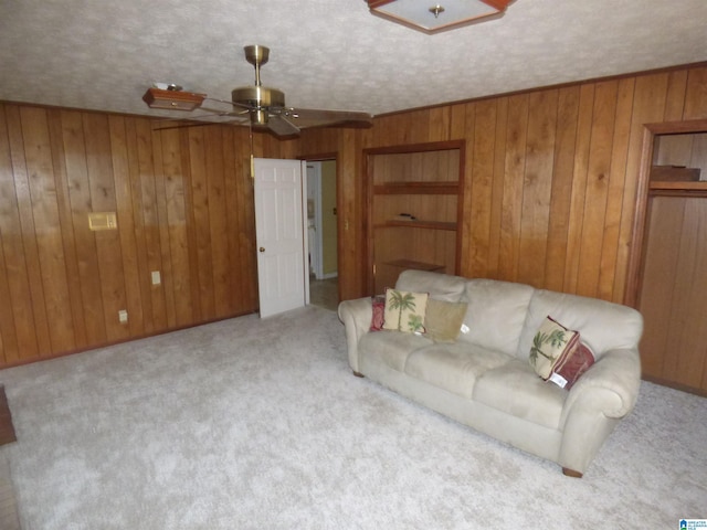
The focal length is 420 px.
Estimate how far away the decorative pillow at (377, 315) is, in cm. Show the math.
Edges: (378, 295), (377, 331)
Actual size ≈ 30.0 cm
Size in the image = sqrt((378 - 377)^2 + (331 - 295)^2) = 36 px
Distance from the camera = focal length * actual size / size in the image = 420 * 30.0 / 36 = 350.0 cm
